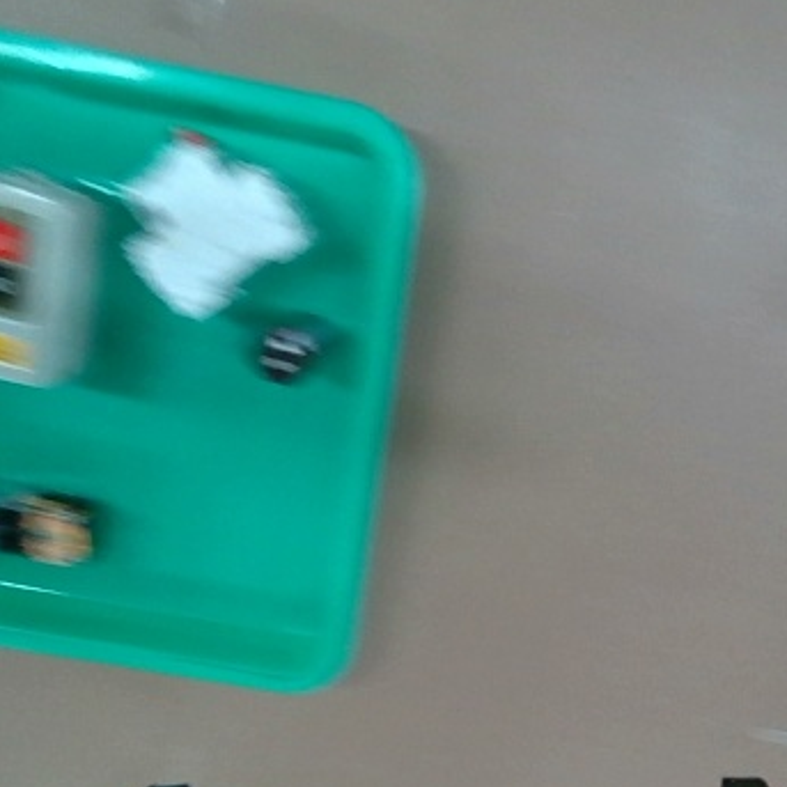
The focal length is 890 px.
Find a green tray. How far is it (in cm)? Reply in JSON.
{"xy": [125, 593], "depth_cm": 53.5}
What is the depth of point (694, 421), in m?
0.51
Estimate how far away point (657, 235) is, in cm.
47.5
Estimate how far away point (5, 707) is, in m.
0.56
